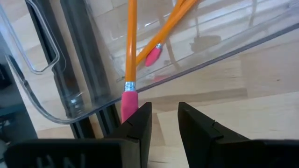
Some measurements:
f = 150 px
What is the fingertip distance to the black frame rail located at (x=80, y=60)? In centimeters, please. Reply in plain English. The gap from the gripper tips to the black frame rail located at (x=80, y=60) is around 14.5 cm.
